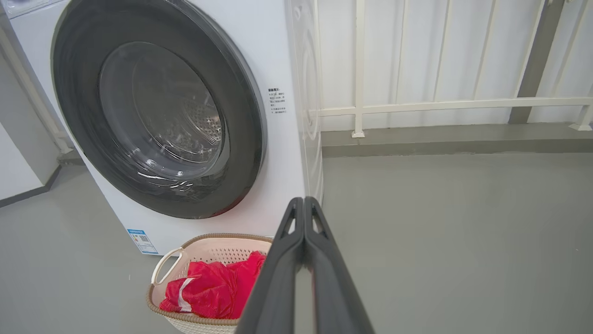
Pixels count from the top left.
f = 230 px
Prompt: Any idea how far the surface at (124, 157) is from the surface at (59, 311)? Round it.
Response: 50 cm

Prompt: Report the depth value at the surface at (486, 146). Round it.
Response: 103 cm

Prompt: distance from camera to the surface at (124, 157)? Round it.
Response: 54 cm

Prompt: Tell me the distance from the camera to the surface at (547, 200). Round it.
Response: 70 cm

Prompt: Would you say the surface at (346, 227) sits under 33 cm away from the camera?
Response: No

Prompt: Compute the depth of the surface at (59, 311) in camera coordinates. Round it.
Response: 60 cm

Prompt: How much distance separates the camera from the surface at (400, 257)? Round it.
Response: 61 cm

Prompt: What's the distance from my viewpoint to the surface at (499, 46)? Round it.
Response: 101 cm

